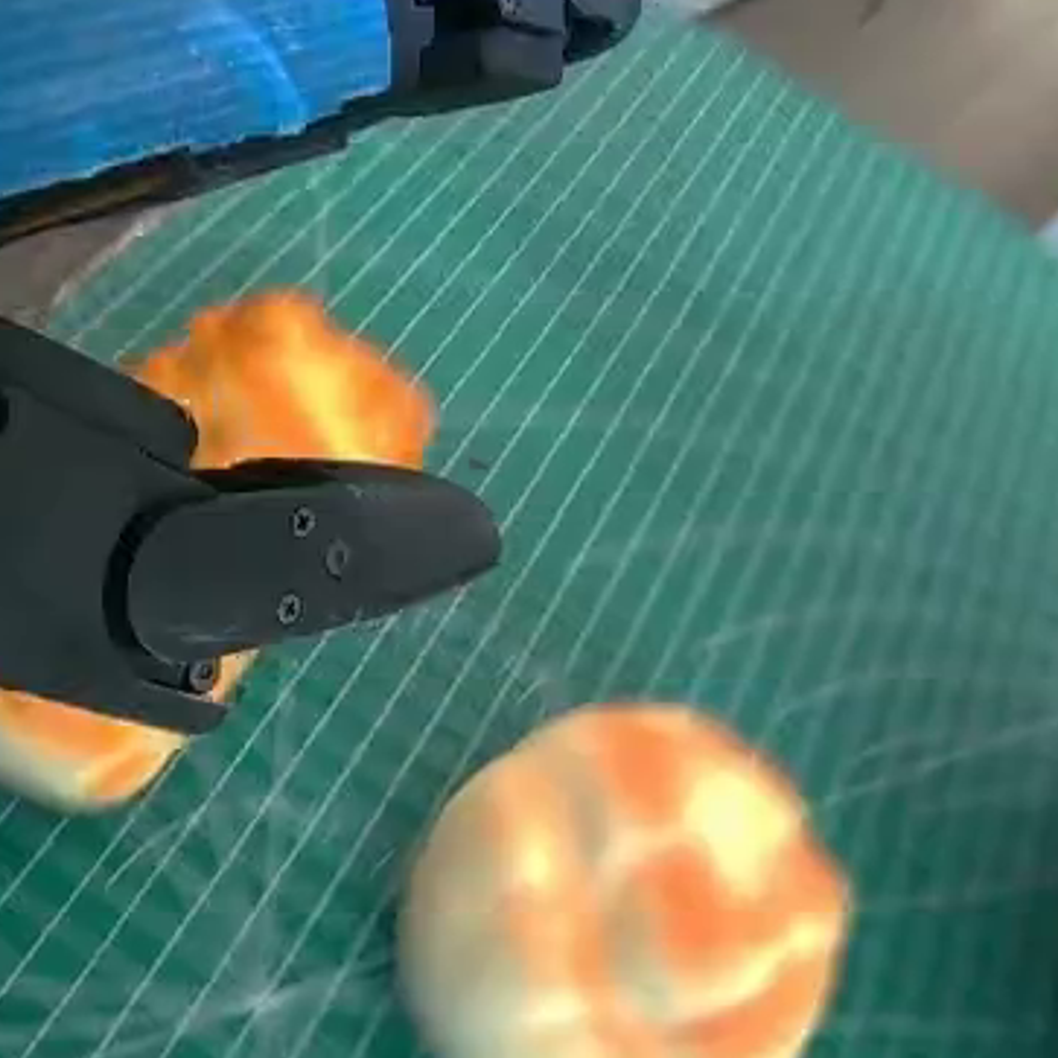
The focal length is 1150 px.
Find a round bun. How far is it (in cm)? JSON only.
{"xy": [628, 904], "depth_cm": 18.9}
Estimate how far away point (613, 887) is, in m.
0.190
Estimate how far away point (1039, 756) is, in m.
0.288
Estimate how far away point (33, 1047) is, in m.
0.189
